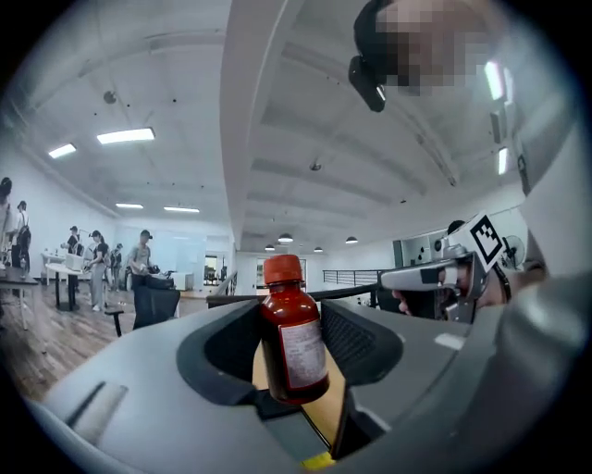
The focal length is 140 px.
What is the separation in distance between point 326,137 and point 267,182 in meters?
2.063

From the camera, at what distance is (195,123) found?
1.925 metres

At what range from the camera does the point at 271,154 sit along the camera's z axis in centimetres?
288.9

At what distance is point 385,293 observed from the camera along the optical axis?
1.145 metres

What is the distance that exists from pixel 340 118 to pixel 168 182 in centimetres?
514.0

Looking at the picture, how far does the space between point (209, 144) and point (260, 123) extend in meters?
1.358

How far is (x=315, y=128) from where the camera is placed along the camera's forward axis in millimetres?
2257

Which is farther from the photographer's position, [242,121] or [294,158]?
[294,158]

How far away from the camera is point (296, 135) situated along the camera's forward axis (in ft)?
7.969

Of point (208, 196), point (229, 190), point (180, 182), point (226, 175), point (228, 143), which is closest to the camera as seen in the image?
point (228, 143)

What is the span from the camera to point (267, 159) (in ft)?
9.993

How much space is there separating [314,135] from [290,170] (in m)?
1.172

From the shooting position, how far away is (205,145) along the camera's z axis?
252.0 cm

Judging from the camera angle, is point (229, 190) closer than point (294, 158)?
Yes

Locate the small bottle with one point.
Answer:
(291,339)

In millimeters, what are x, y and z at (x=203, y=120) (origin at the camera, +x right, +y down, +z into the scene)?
(-1739, -2193, 1921)

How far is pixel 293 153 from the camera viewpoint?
288.4 cm

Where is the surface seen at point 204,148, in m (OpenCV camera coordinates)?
(-2.091, -2.019, 2.591)
